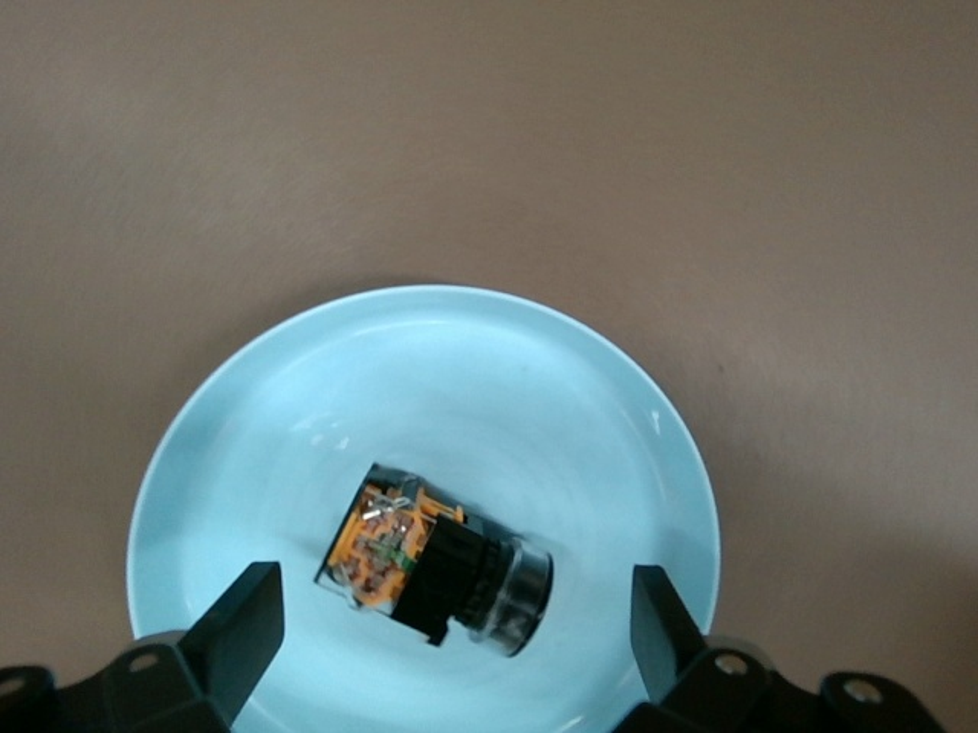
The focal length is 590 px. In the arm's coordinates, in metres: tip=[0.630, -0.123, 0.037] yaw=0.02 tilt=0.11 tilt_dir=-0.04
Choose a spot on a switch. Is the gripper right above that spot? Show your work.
Switch: pixel (434, 567)
Going straight down, the gripper lands at: (454, 578)
Offset right in the picture: about -0.006 m
Offset up in the picture: about 0.004 m
Picture right, in the arm's axes = (cos(yaw), sin(yaw)) = (cos(0.02), sin(0.02)) = (1.000, 0.020)
Picture up, in the arm's axes = (-sin(yaw), cos(yaw)) = (-0.020, 1.000)
Move = offset right * picture right + offset up * picture up = -0.006 * (1.000, 0.020) + 0.004 * (-0.020, 1.000) = (-0.006, 0.004) m
Target = tip + move = (0.630, -0.123) + (-0.006, 0.004) = (0.624, -0.119) m
Distance to move = sqrt((-0.006)^2 + 0.004^2) = 0.007 m
Lined up (within 0.02 m)? 0.007 < 0.02, so yes
